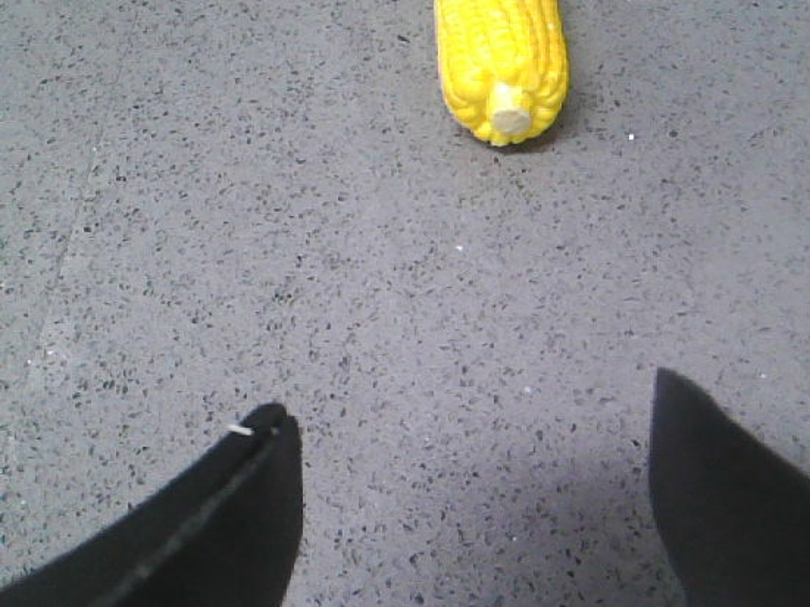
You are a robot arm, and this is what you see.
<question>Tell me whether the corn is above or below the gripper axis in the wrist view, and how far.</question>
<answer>5.0 centimetres up in the tool frame.</answer>
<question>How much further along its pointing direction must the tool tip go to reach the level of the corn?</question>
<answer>17.7 centimetres or so.</answer>
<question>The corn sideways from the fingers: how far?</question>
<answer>Approximately 0.9 centimetres to the right.</answer>
